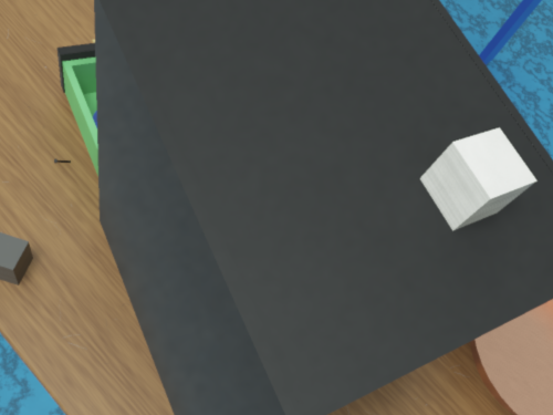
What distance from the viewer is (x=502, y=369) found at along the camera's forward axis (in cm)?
70.1

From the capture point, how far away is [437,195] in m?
0.366

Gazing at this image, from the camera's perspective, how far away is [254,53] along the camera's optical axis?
39.3 centimetres

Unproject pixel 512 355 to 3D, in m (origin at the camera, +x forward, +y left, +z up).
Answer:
(0.715, -0.315, -0.198)

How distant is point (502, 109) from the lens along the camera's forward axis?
1.432 feet

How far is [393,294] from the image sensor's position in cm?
32.5

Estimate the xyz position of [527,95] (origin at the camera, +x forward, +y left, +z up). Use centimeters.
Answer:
(246.7, -113.2, 50.4)

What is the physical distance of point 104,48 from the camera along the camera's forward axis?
0.401 m

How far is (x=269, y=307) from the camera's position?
0.301 meters

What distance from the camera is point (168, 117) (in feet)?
1.134

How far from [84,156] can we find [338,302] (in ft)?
1.601

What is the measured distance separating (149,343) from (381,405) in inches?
10.98

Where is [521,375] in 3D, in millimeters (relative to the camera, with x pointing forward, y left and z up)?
(703, -322, -221)

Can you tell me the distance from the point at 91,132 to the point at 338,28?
338mm

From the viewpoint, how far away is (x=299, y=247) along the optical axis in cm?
32.5
